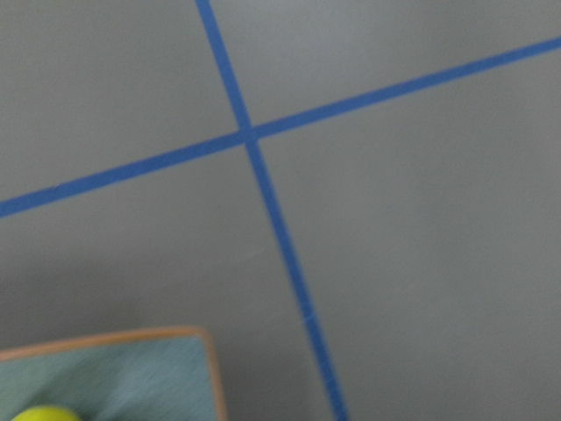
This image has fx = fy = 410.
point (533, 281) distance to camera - 33 centimeters
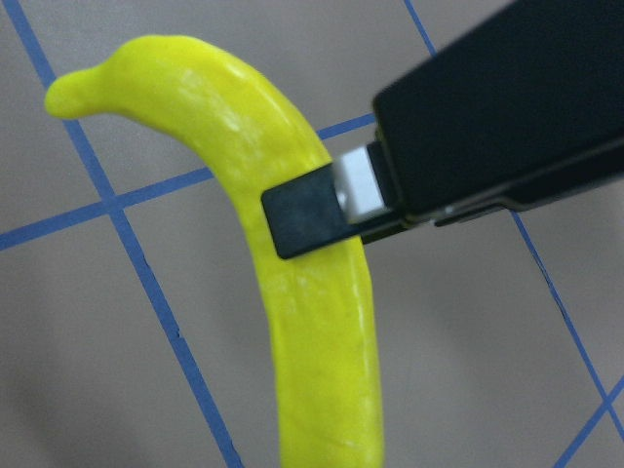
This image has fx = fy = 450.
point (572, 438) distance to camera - 47 centimeters
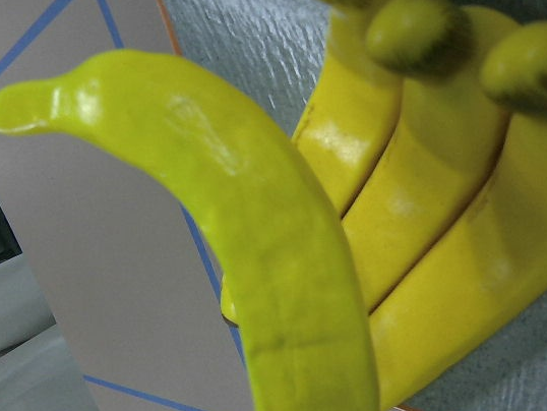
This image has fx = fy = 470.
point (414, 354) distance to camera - 18 centimeters
